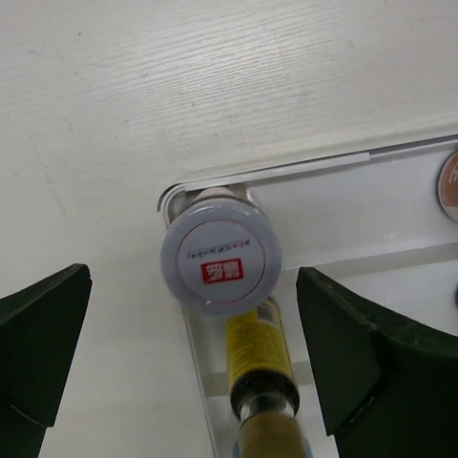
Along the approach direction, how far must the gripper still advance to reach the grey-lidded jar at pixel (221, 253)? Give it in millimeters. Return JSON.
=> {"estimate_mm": 29}
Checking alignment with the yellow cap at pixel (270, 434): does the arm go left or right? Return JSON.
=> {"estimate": "right"}
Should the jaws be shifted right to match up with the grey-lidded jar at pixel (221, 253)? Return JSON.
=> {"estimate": true}
